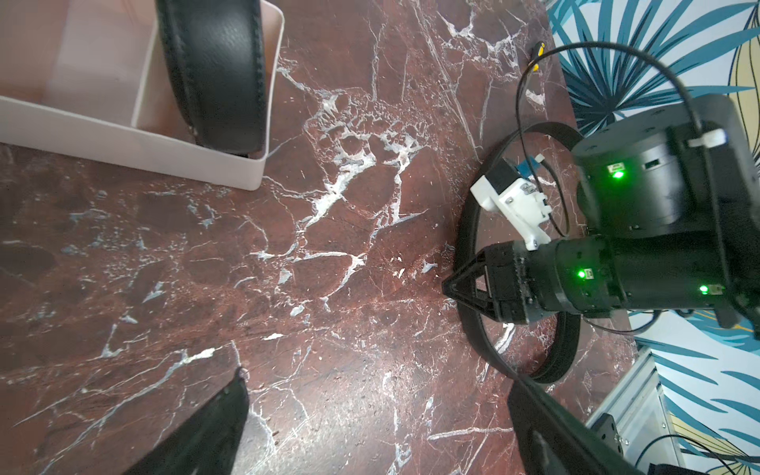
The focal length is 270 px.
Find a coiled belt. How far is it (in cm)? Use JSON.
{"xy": [213, 74], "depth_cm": 12.1}
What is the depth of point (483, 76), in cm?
42.1
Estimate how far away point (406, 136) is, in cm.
33.3
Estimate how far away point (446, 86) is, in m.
0.379
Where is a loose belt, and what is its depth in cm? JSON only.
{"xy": [565, 354], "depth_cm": 40.7}
